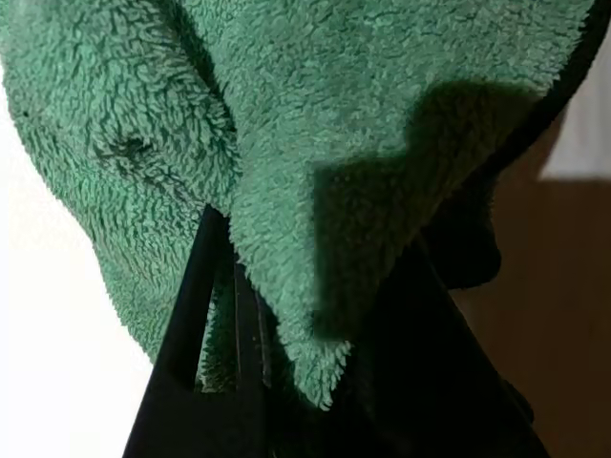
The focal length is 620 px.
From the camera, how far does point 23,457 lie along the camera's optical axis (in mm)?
267

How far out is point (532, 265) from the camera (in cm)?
24.4

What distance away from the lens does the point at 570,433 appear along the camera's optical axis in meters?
0.247

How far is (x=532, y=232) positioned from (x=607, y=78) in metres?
0.064

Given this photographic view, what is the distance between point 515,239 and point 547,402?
65mm

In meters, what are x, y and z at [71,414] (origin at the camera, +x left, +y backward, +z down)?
(0.104, -0.264, 0.082)

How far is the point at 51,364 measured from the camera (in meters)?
0.264

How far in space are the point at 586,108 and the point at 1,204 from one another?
24.5 cm

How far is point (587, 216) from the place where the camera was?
0.241m

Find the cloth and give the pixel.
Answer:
(301, 54)

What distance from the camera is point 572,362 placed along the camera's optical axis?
245mm

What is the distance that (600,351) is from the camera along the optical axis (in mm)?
244

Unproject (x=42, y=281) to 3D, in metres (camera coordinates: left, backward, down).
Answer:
(0.116, -0.264, 0.023)

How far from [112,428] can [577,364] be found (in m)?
0.192

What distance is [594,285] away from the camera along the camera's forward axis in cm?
24.3
